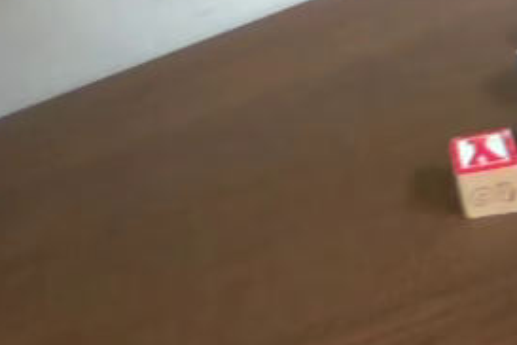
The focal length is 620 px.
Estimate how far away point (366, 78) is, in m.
0.463
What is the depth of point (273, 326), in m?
0.306
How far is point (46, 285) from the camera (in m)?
0.399
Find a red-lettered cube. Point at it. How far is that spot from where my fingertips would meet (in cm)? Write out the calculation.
Where the fingertips would meet: pixel (228, 319), depth ≈ 9.5 cm
Red-lettered cube: pixel (487, 163), depth ≈ 30.1 cm
Ahead = object depth - fingertip depth = 30.1 - 9.5 = 20.6 cm
Right of the fingertips ≈ 12.5 cm
Down from the fingertips ≈ -0.3 cm
Distance = √(ahead² + right² + down²) = √(20.6² + 12.5² + (-0.3)²) = 24.1 cm
